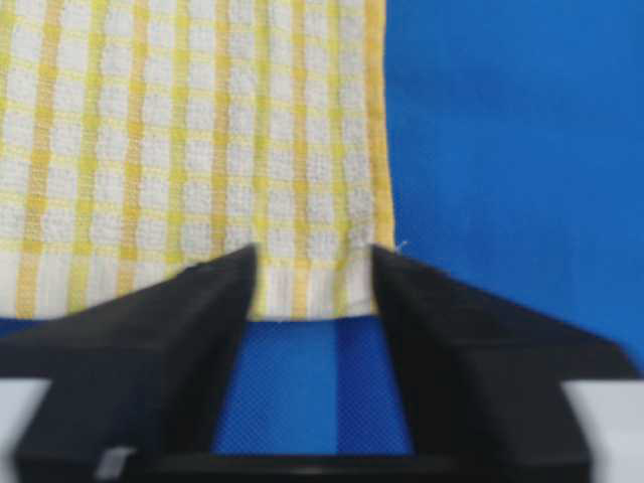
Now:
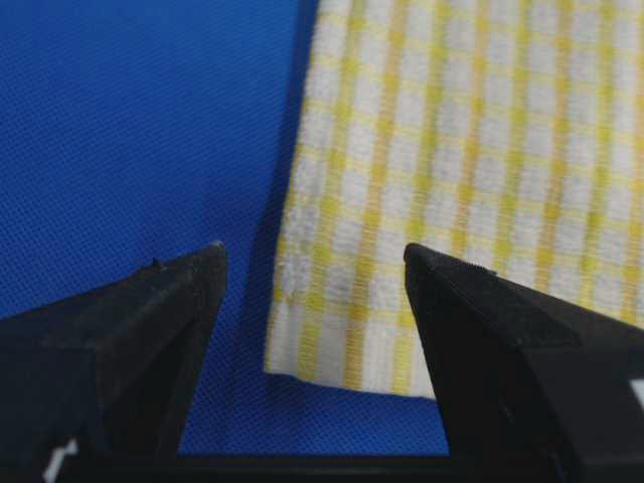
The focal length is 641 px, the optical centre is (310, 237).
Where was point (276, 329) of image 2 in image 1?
out of view
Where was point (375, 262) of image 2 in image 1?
[47, 198]
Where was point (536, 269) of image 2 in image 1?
[213, 192]
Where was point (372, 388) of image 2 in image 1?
[51, 317]
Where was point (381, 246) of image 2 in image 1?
[52, 182]
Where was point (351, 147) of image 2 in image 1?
[14, 94]
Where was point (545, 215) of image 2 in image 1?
[214, 142]
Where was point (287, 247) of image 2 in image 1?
out of view
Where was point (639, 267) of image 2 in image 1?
[307, 180]
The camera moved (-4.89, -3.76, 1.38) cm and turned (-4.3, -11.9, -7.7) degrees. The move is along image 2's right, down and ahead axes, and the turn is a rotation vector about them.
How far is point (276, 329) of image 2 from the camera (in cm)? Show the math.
Same point in image 1: out of view, so can't triangulate
Depth by eye ≈ 16.5 cm
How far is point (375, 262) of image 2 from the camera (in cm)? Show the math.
Same point in image 1: (47, 198)
Lens distortion: small
With the camera's turn undone = (47, 198) rotated by (4.3, 11.9, 7.7) degrees = (201, 128)
Disparity in x = 201 - 375 = -174 px
Pixels from centre = 201 - 310 = -109 px
Depth = (focal length × move right - pixels from centre × move ahead) / disparity = (641 × (-4.89) - (-109) × 1.38) / (-174) = (-3134.49 - (-150.42)) / (-174) = -2984.07 / (-174) = 17.1 cm
